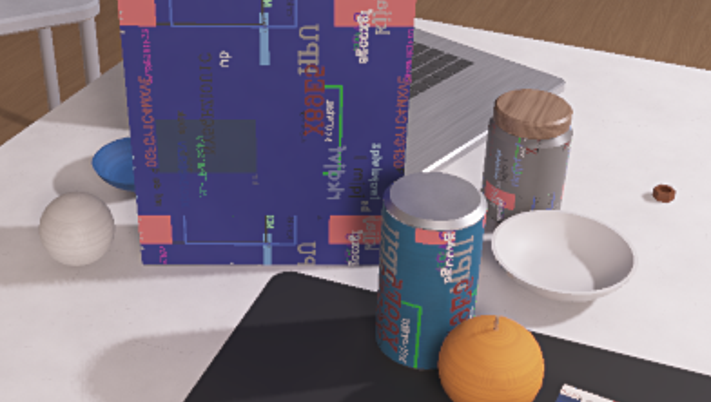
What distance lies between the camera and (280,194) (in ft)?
2.486

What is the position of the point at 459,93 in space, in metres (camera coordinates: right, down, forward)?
(0.103, -0.107, 1.022)

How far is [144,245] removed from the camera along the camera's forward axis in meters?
0.777

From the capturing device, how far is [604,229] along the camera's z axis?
2.652 ft

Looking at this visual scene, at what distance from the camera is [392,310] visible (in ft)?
2.232

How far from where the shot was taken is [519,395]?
0.635 meters

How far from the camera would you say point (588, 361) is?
71.5 cm

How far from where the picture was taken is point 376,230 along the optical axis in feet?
2.558

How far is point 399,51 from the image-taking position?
699 millimetres

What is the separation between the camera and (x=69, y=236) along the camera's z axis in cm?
74.8
